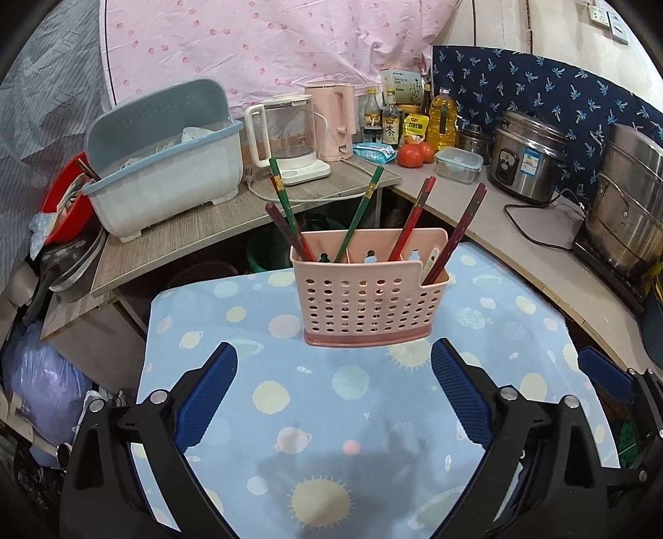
Q1. how far between the curved counter at <539, 257> and the wooden shelf at <232, 220>
A rough figure will do.
A1. roughly 26 inches

Q2. how far between the grey dish-drainer box at <166, 166> and the surface at <533, 143>
A rough figure will do.
A2. roughly 36 inches

Q3. how far between the rice cooker at <526, 158> and the pink perforated utensil holder at <365, 290>
A rough figure will do.
A3. roughly 26 inches

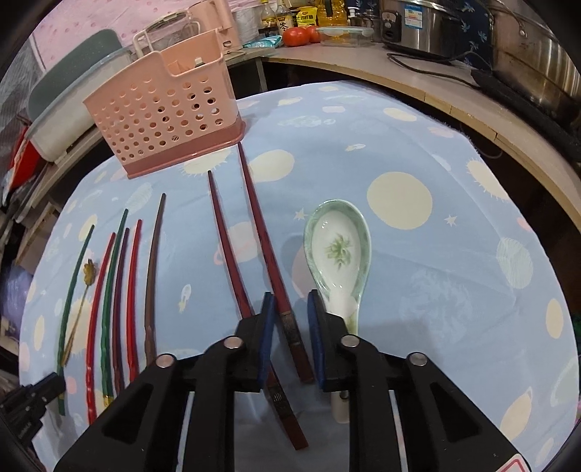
Q4. how far between the white-green ceramic spoon at <339, 254> and the surface at <415, 89>
A rough figure will do.
A4. roughly 11 inches

Q5. how far between the surface at <209, 293> and the pink perforated holder at <163, 105>
A rough figure will do.
A5. roughly 8 inches

Q6. how far between the surface at <388, 239> and the surface at <167, 152>
A rough figure will do.
A6. roughly 10 inches

